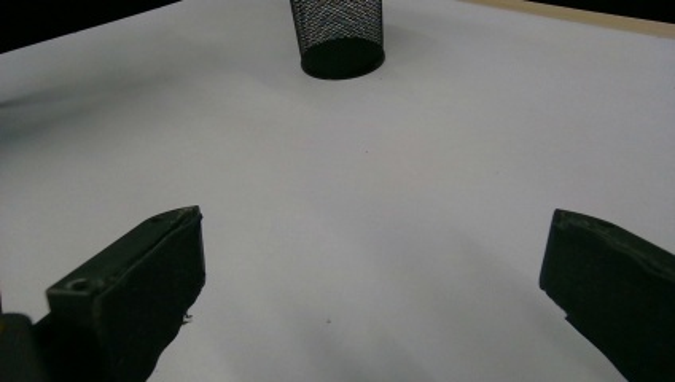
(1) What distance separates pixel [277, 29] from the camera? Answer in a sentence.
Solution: From the lens, pixel [277, 29] is about 16.8 inches away.
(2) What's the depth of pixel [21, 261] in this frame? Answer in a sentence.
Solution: In camera coordinates, pixel [21, 261] has a depth of 8.2 inches.
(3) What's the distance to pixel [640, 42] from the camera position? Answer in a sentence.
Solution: The range from the camera to pixel [640, 42] is 11.6 inches.
